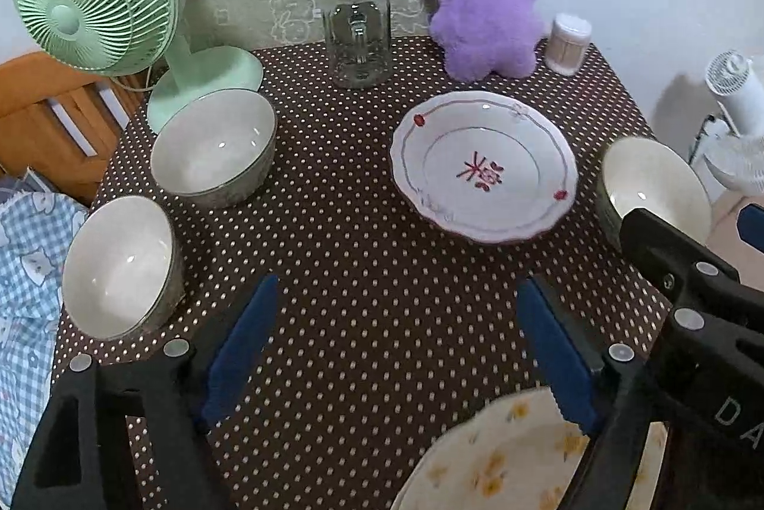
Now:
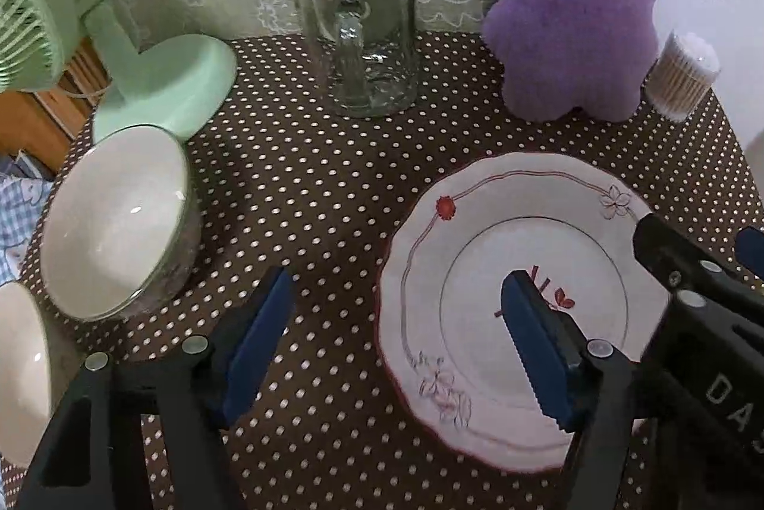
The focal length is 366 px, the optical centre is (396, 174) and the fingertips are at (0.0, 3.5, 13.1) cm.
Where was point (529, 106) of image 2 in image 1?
[463, 73]
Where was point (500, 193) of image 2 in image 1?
[451, 113]
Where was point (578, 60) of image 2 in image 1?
[492, 42]
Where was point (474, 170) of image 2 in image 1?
[433, 101]
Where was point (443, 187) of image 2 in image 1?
[416, 110]
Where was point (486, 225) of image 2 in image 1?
[445, 132]
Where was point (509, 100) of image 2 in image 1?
[450, 71]
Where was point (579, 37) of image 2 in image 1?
[491, 27]
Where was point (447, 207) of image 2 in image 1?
[420, 119]
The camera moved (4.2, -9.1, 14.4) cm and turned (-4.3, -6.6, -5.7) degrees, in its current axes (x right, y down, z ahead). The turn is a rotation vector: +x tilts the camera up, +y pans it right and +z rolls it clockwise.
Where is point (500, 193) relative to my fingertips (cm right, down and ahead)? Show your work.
Same point in image 1: (451, 113)
Lens distortion: small
Corrected for the turn = (451, 113) rotated by (4.3, 6.6, 5.7) degrees = (504, 91)
Shift in y = 91 − 193 = -102 px
Pixels from centre = 91 − 174 = -83 px
Depth = (focal length × move down − pixels from centre × move ahead) / shift = (366 × (-9.1) − (-83) × 14.4) / (-102) = (-3330.6 − (-1195.2)) / (-102) = -2135.4 / (-102) = 20.9 cm
Right of the camera ≈ 6.1 cm
Down from the camera ≈ 1.1 cm
From the fingertips = (right, down, depth) − fingertips = (6.1, 1.1, 20.9) − (0.0, 3.5, 13.1) = (6.1, -2.4, 7.8) cm
Would closing now pinch that exact spot? no
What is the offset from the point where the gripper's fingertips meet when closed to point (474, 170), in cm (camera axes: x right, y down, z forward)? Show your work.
Same point in image 1: (433, 101)
Lens distortion: small
Corrected for the turn = (433, 101) rotated by (4.3, 6.6, 5.7) degrees = (486, 77)
Shift in y = 77 − 170 = -93 px
Pixels from centre = 77 − 174 = -97 px
Depth = (focal length × move down − pixels from centre × move ahead) / shift = (366 × (-9.1) − (-97) × 14.4) / (-93) = (-3330.6 − (-1396.8)) / (-93) = -1933.8 / (-93) = 20.8 cm
Right of the camera = (x − centre x) × depth / focal length = (474 − 396) × 20.8 / 366 = 4.4 cm
Down from the camera = (y − centre y) × depth / focal length = (170 − 174) × 20.8 / 366 = -0.2 cm
From the fingertips = (right, down, depth) − fingertips = (4.4, -0.2, 20.8) − (0.0, 3.5, 13.1) = (4.4, -3.7, 7.7) cm
Would closing now pinch that exact spot? no
